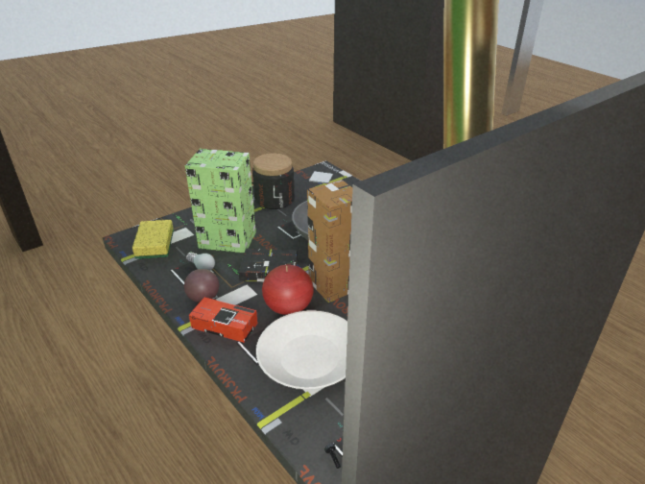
**Question:** Depth-wise, which is further back, pixel (625, 260) or pixel (241, 225)?
**Answer:** pixel (241, 225)

**Question:** How far does the camera sit from the box at (222, 199) in cm? Leave out the unit.
**Answer:** 96.4

**Question:** The jar at (273, 181) further away than the bulb at (202, 260)?
**Answer:** Yes.

**Question:** pixel (308, 280) or pixel (150, 236) nearer to camera
**Answer:** pixel (308, 280)

